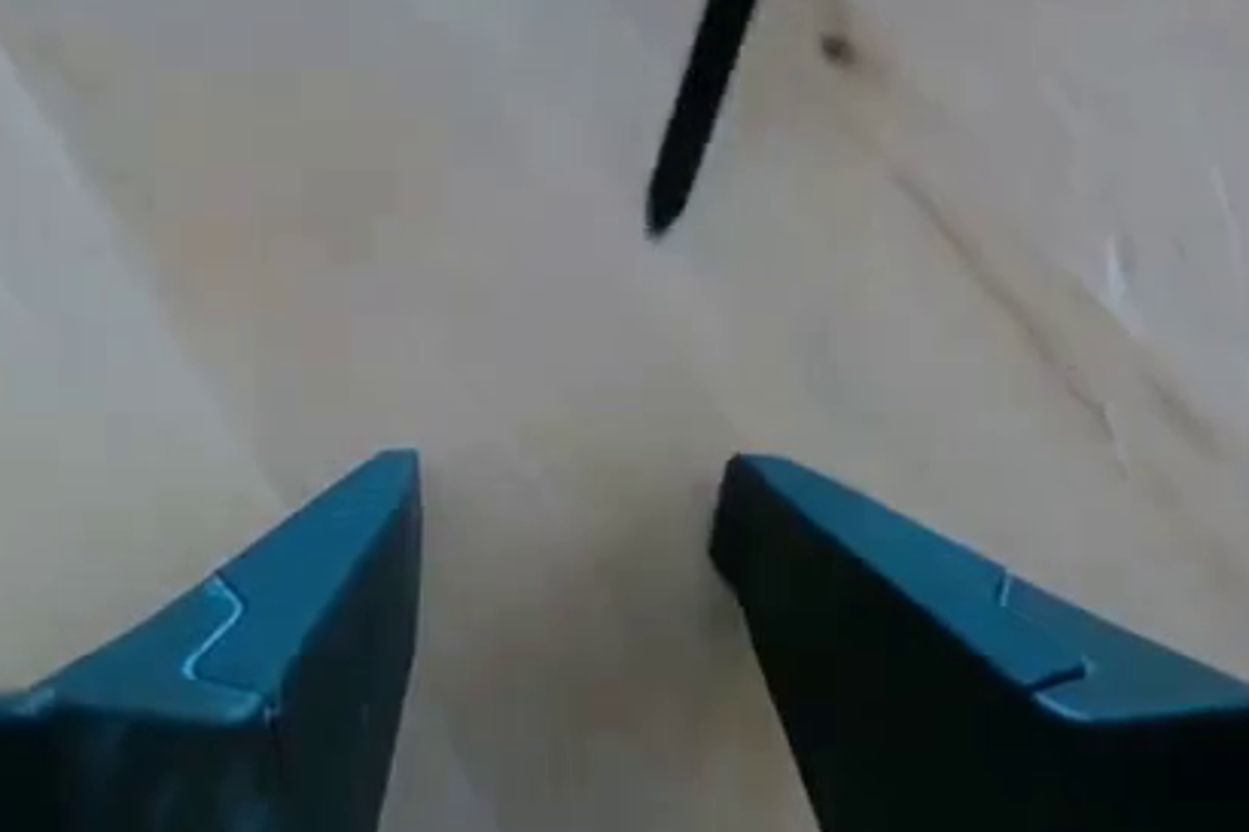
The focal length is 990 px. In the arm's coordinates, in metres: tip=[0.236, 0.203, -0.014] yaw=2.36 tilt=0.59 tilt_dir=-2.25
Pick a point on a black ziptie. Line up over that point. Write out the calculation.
Black ziptie: at (723, 4)
Going straight down, the gripper lands at: (594, 500)
Gap right in the picture ≈ 0.017 m
Gap up in the picture ≈ 0.062 m
Picture right, in the arm's axes = (cos(yaw), sin(yaw)) = (cos(2.36), sin(2.36)) = (-0.710, 0.704)
Picture up, in the arm's axes = (-sin(yaw), cos(yaw)) = (-0.704, -0.710)
Move = gap right · picture right + gap up · picture up = 0.017 · (-0.710, 0.704) + 0.062 · (-0.704, -0.710) = (-0.056, -0.032) m
New position = tip + move = (0.236, 0.203) + (-0.056, -0.032) = (0.180, 0.171) m
Distance to move = √((-0.056)² + (-0.032)²) = 0.064 m
Lined up before moving (within 0.02 m)? 0.064 ≥ 0.02, so no
